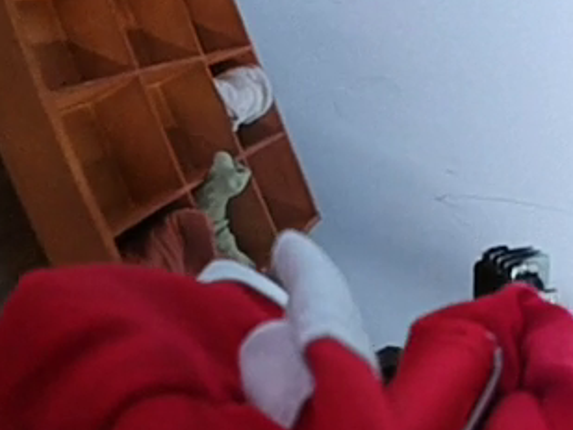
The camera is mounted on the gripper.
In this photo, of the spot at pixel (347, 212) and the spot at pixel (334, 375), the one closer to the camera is the spot at pixel (334, 375).
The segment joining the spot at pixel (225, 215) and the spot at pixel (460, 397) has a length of 41.2 centimeters.
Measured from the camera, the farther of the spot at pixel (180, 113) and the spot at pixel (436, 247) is the spot at pixel (436, 247).
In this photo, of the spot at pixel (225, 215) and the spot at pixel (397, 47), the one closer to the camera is the spot at pixel (225, 215).
